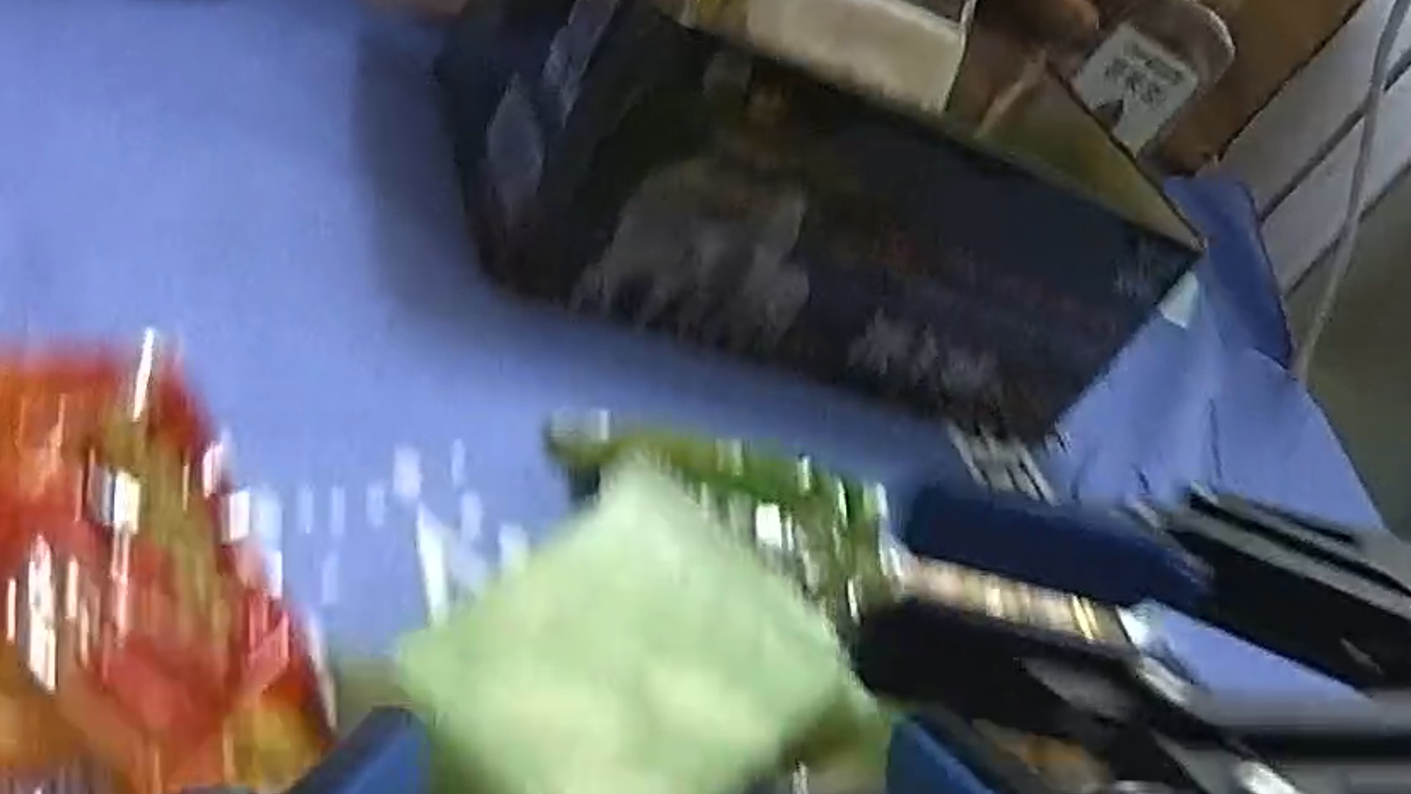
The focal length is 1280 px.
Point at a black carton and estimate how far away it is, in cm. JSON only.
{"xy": [649, 169], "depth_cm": 28.9}
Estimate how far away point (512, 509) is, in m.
0.25
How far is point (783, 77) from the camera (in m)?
0.28
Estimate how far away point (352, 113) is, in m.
0.33
